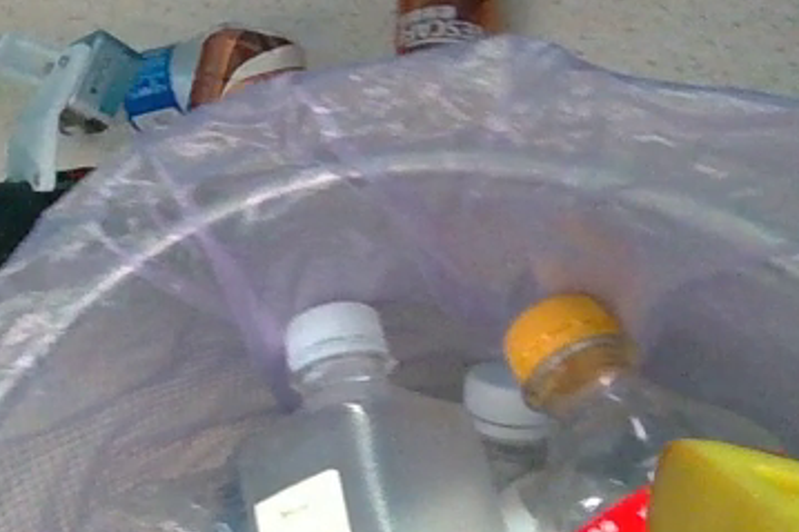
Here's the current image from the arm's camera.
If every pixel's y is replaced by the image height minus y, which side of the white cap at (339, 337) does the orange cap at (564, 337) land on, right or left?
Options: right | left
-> right
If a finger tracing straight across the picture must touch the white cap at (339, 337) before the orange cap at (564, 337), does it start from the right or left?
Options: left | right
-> left
